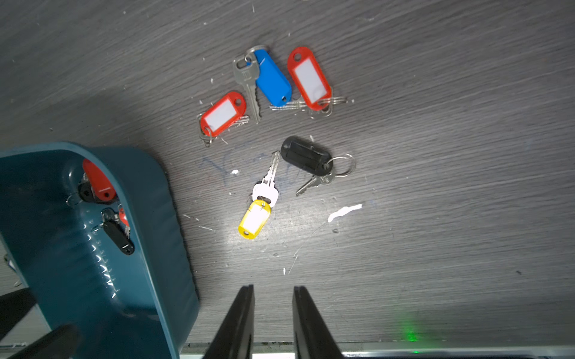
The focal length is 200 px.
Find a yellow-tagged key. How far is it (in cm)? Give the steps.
Location: (256, 216)
Endpoints: (245, 214), (264, 224)
Apparent span = sqrt((264 - 245)^2 + (224 - 214)^2) = 21 px
Actual span ≈ 2.2 cm
Distance from the camera = focal length * actual span / apparent span = 200 * 2.2 / 21 = 21.0 cm
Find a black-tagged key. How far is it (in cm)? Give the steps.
Location: (302, 153)
Endpoints: (282, 144), (332, 167)
Apparent span = sqrt((332 - 282)^2 + (167 - 144)^2) = 55 px
Actual span ≈ 4.9 cm
Distance from the camera = focal length * actual span / apparent span = 200 * 4.9 / 55 = 17.8 cm
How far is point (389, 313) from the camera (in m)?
0.212
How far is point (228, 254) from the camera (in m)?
0.236
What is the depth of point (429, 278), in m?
0.192
